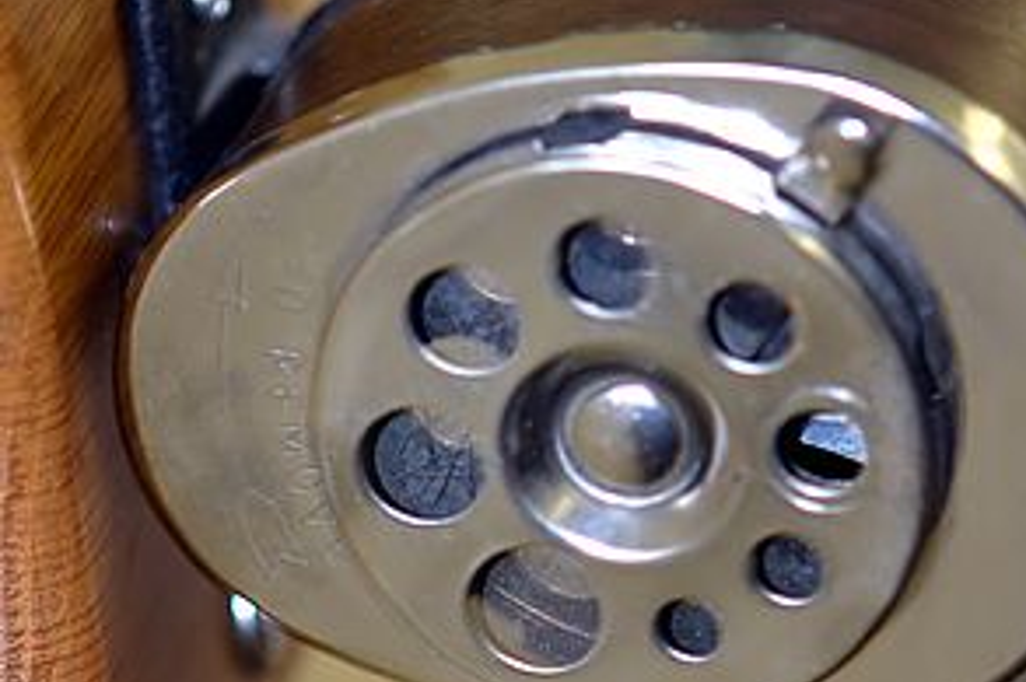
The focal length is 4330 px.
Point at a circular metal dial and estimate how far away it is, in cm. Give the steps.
Position in the image: (628, 428)
Edge pixels: (341, 288), (908, 568)
Size in pixels = √((908 − 341)² + (568 − 288)²) = 632 px
Actual size ≈ 5.2 cm
Depth = focal length × actual size / size in pixels = 4330 × 5.2 / 632 = 35.6 cm
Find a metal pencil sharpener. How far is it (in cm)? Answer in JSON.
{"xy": [691, 285], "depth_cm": 34.5}
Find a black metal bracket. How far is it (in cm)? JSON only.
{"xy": [194, 47], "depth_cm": 39.5}
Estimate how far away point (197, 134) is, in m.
0.393
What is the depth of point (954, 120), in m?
0.340
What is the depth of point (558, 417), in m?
0.357
